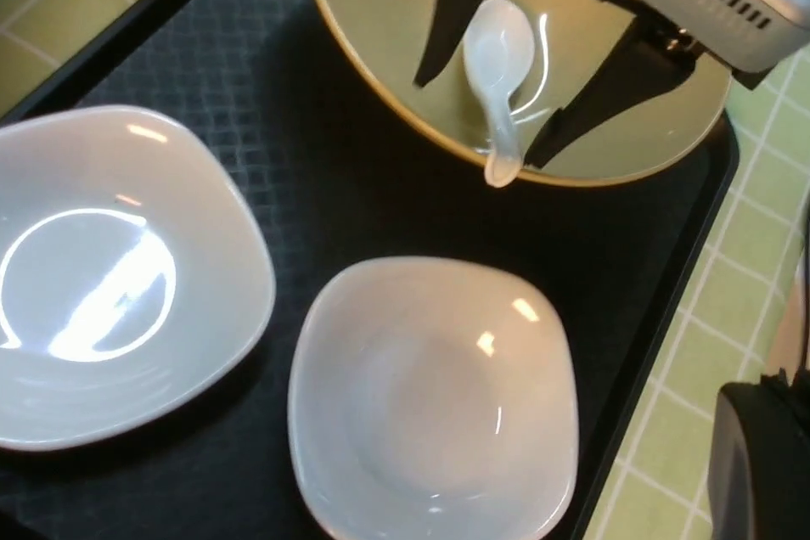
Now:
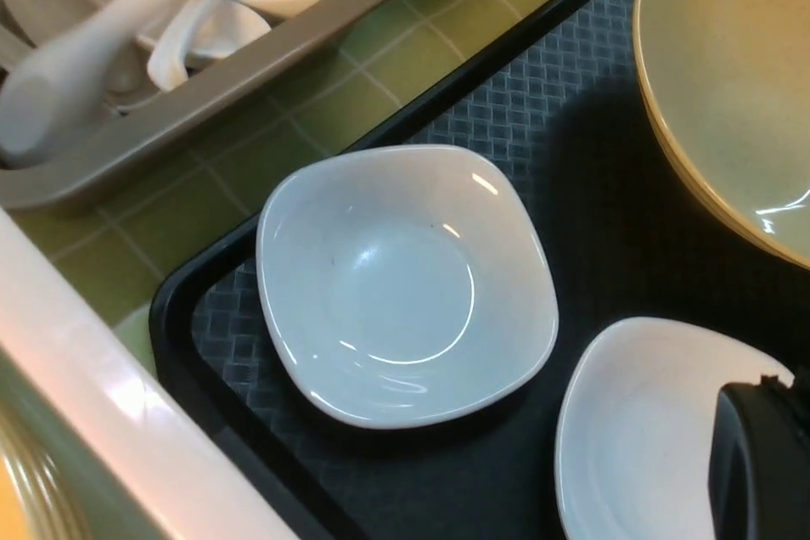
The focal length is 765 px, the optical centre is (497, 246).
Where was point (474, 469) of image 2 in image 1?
[208, 460]
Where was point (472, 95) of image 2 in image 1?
[150, 42]
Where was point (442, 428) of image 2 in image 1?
[163, 424]
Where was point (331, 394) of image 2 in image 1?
[7, 423]
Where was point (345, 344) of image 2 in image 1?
[23, 356]
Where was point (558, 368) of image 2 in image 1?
[293, 329]
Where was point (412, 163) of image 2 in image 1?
[69, 132]
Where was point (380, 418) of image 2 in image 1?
[75, 433]
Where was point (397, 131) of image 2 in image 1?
[58, 96]
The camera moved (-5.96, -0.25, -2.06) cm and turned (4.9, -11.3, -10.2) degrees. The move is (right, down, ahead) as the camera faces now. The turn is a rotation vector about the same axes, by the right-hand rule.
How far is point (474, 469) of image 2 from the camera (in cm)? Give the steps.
In image 1: (208, 460)
Lens distortion: small
With the camera's turn undone = (208, 460) rotated by (-4.9, 11.3, 10.2) degrees = (328, 477)
Shift in x = 328 - 474 = -146 px
Pixels from centre = 328 - 497 = -169 px
Depth = (focal length * move right - pixels from centre * move ahead) / shift = (765 * (-5.96) - (-169) * (-2.06)) / (-146) = (-4559.4 - 348.14) / (-146) = -4907.54 / (-146) = 33.6 cm
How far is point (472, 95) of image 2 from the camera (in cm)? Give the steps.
In image 1: (150, 42)
Lens distortion: small
With the camera's turn undone = (150, 42) rotated by (-4.9, 11.3, 10.2) degrees = (355, 80)
Shift in x = 355 - 472 = -117 px
Pixels from centre = 355 - 497 = -142 px
Depth = (focal length * move right - pixels from centre * move ahead) / shift = (765 * (-5.96) - (-142) * (-2.06)) / (-117) = (-4559.4 - 292.52) / (-117) = -4851.92 / (-117) = 41.5 cm
